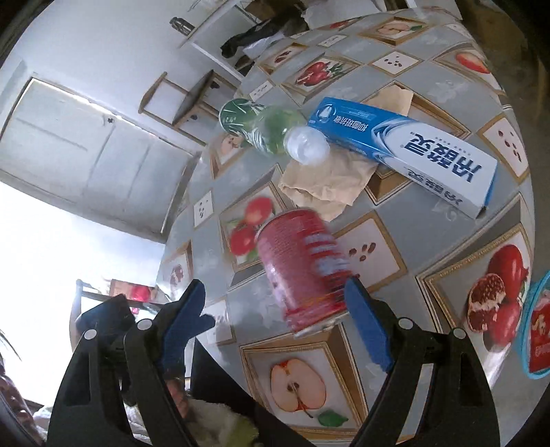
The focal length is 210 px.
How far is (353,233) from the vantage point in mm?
181

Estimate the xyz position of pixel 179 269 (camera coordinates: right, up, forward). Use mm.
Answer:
(-172, -78, 359)

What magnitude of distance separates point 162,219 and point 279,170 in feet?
5.614

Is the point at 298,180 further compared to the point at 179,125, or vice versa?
the point at 179,125

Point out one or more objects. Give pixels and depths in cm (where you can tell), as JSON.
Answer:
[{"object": "green label", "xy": [240, 117], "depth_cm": 26.6}, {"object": "red can", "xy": [303, 271]}, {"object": "crumpled brown paper bag", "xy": [329, 182], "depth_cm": 20.1}, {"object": "blue-rimmed container", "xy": [536, 326]}, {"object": "blue-and-white toothpaste box", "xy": [406, 147], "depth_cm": 13.2}]

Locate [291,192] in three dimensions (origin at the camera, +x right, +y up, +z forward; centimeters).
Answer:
(2.2, 4.1, 24.2)

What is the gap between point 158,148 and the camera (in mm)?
1528

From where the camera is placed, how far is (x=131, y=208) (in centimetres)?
146.3

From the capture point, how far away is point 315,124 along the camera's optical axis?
0.205 m

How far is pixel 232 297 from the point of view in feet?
0.830

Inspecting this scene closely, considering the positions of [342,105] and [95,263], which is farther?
[95,263]

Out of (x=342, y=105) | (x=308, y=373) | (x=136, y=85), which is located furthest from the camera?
(x=136, y=85)

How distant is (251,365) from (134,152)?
179.6 cm

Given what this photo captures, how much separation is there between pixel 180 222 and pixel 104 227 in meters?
1.289

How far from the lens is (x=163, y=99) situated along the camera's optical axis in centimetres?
120.5

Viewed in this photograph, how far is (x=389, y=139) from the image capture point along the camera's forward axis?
143 mm

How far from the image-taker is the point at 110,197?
1.316 metres

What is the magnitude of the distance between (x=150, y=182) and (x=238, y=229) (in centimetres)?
164.6
